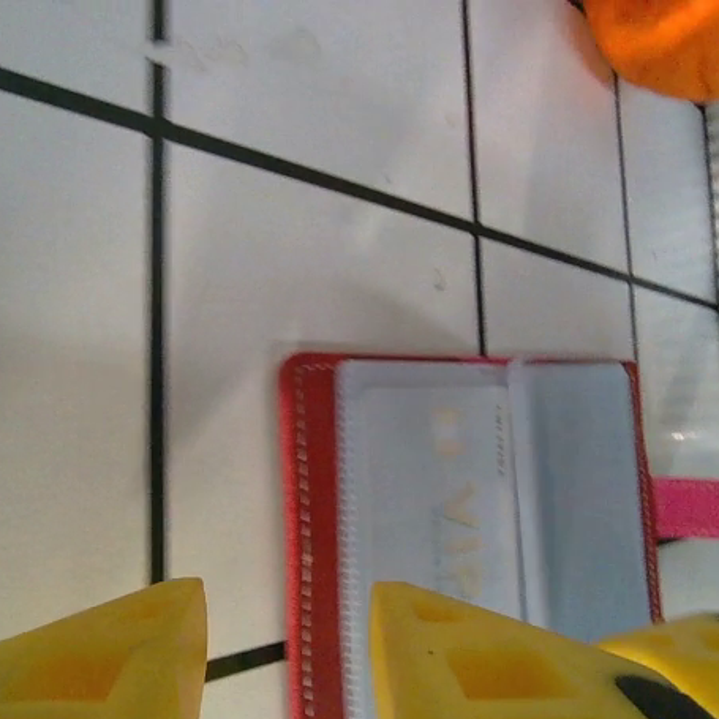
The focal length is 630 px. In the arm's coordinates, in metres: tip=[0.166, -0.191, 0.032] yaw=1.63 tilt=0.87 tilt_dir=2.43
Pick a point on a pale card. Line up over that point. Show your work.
Pale card: at (446, 492)
Going straight down, the gripper lands at: (196, 584)
Error right in the picture ≈ 0.068 m
Error up in the picture ≈ 0.015 m
Picture right, in the arm's axes = (cos(yaw), sin(yaw)) = (cos(1.63), sin(1.63)) = (-0.059, 0.998)
Picture up, in the arm's axes = (-sin(yaw), cos(yaw)) = (-0.998, -0.059)
Move = error right · picture right + error up · picture up = 0.068 · (-0.059, 0.998) + 0.015 · (-0.998, -0.059) = (-0.019, 0.067) m
Target = tip + move = (0.166, -0.191) + (-0.019, 0.067) = (0.147, -0.124) m
Length of the move = √((-0.019)² + 0.067²) = 0.070 m
Lined up already (within 0.02 m)? 0.070 ≥ 0.02, so no
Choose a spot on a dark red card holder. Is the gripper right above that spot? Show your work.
Dark red card holder: at (313, 522)
Going straight down, the gripper lands at: (196, 584)
Error right in the picture ≈ 0.025 m
Error up in the picture ≈ 0.011 m
Picture right, in the arm's axes = (cos(yaw), sin(yaw)) = (cos(1.63), sin(1.63)) = (-0.059, 0.998)
Picture up, in the arm's axes = (-sin(yaw), cos(yaw)) = (-0.998, -0.059)
Move = error right · picture right + error up · picture up = 0.025 · (-0.059, 0.998) + 0.011 · (-0.998, -0.059) = (-0.012, 0.024) m
Target = tip + move = (0.166, -0.191) + (-0.012, 0.024) = (0.154, -0.167) m
Length of the move = √((-0.012)² + 0.024²) = 0.027 m
Lined up (within 0.02 m)? 0.027 ≥ 0.02, so no
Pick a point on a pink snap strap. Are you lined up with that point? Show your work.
Pink snap strap: at (718, 509)
Going straight down, the gripper lands at: (196, 584)
Error right in the picture ≈ 0.195 m
Error up in the picture ≈ 0.005 m
Picture right, in the arm's axes = (cos(yaw), sin(yaw)) = (cos(1.63), sin(1.63)) = (-0.059, 0.998)
Picture up, in the arm's axes = (-sin(yaw), cos(yaw)) = (-0.998, -0.059)
Move = error right · picture right + error up · picture up = 0.195 · (-0.059, 0.998) + 0.005 · (-0.998, -0.059) = (-0.016, 0.194) m
Target = tip + move = (0.166, -0.191) + (-0.016, 0.194) = (0.150, 0.003) m
Length of the move = √((-0.016)² + 0.194²) = 0.195 m
Lined up (within 0.02 m)? 0.195 ≥ 0.02, so no
